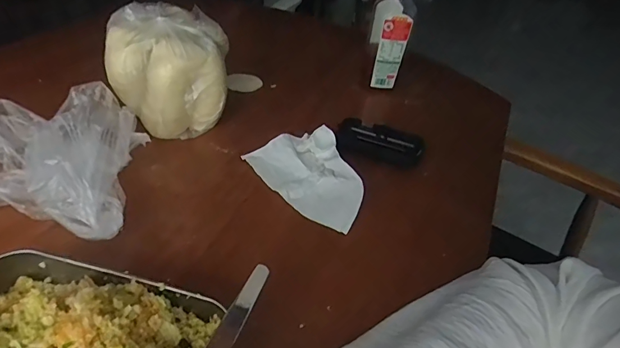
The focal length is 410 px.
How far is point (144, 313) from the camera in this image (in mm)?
283

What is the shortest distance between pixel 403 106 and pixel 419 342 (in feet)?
1.442

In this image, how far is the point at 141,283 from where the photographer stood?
30.3cm

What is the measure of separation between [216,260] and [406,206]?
0.688 feet

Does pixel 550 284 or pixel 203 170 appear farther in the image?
pixel 203 170

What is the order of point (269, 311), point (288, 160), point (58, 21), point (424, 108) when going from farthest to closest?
1. point (58, 21)
2. point (424, 108)
3. point (288, 160)
4. point (269, 311)

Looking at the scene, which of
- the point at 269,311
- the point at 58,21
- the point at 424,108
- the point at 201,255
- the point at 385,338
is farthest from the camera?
the point at 58,21

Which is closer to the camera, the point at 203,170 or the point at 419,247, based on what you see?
the point at 419,247

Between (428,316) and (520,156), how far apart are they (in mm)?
714

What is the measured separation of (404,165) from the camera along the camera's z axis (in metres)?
0.498

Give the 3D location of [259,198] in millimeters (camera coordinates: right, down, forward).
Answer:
(-55, 27, 442)

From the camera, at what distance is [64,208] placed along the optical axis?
0.346 meters

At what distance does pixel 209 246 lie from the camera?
0.395m

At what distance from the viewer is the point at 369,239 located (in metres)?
0.418

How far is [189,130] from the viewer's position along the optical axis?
1.726ft

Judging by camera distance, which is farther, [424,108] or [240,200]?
[424,108]

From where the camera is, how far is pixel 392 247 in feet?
1.363

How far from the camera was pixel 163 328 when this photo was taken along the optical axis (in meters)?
0.280

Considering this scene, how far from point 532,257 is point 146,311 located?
3.111 feet

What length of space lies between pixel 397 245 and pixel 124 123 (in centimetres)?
29.8

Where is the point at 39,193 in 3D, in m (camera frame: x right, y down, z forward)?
(-0.231, 0.017, 0.350)

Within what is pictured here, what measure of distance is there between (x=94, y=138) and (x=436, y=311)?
33.0 centimetres

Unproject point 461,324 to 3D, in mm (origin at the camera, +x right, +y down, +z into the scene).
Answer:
(108, 107, 292)
